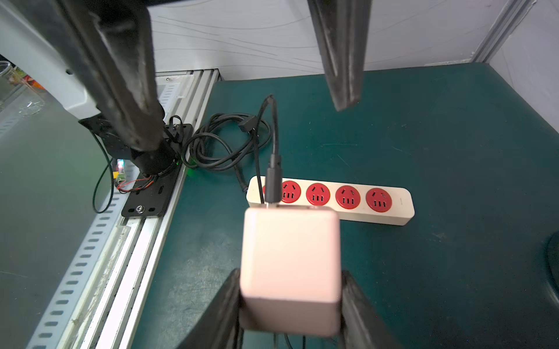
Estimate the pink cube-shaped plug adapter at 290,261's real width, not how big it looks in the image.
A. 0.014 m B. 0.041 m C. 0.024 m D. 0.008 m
B
